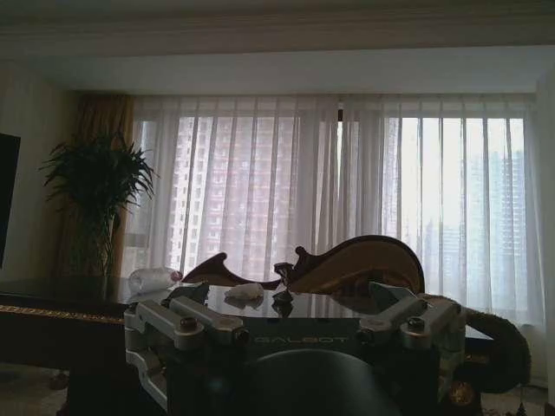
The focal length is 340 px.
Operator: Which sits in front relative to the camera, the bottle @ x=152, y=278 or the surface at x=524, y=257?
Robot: Pretty sure it's the bottle @ x=152, y=278.
